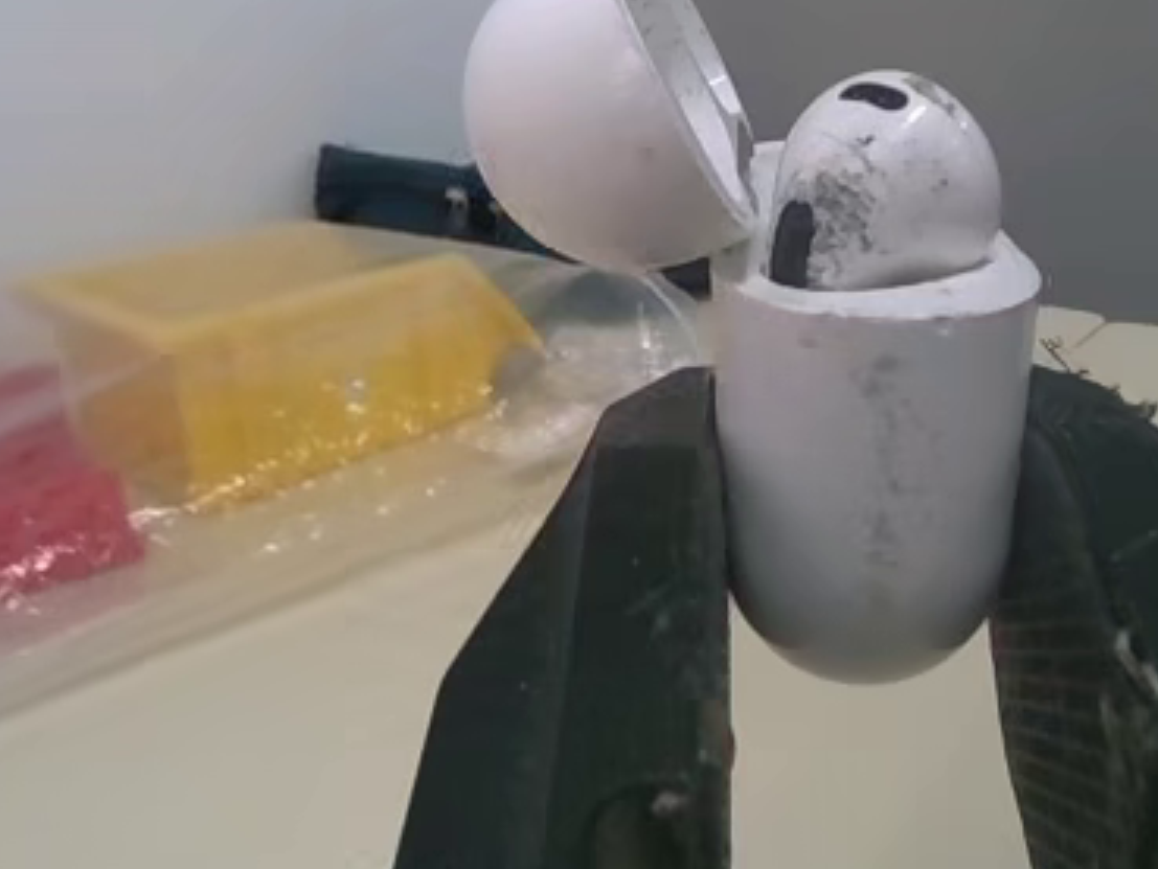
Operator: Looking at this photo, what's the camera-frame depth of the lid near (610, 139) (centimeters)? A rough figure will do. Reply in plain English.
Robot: The lid near (610, 139) sits 8 cm from the camera.
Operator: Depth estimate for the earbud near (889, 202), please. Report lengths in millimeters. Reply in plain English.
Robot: The z-distance from the camera to the earbud near (889, 202) is 73 mm.
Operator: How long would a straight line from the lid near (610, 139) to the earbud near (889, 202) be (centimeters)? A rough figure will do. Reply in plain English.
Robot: Going straight from the lid near (610, 139) to the earbud near (889, 202) covers 2 cm.
